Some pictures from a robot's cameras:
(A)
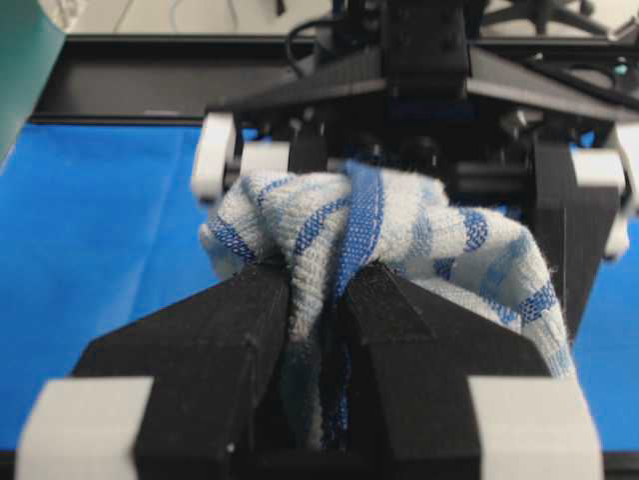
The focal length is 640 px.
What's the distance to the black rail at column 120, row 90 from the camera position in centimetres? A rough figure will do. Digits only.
76

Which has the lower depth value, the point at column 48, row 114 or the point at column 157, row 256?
point at column 157, row 256

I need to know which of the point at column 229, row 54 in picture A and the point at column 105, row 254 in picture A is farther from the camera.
point at column 229, row 54 in picture A

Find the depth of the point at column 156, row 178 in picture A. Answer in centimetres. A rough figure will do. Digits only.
63

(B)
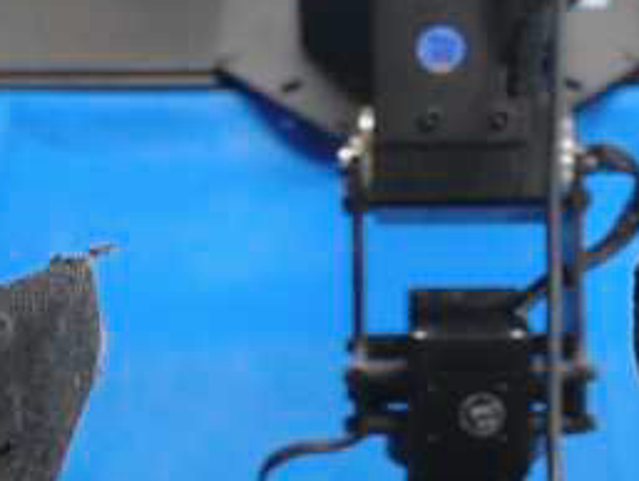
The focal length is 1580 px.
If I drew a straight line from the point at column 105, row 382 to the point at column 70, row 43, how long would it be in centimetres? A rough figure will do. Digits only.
27

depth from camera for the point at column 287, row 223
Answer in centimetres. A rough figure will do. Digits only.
69

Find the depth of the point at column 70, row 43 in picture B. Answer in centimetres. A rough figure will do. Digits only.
82

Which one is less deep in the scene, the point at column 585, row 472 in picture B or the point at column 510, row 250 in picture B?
point at column 585, row 472 in picture B

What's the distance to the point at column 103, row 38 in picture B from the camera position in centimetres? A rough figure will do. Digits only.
83

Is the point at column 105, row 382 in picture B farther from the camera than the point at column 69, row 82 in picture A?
No

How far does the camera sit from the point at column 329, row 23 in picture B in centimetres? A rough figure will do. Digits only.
75

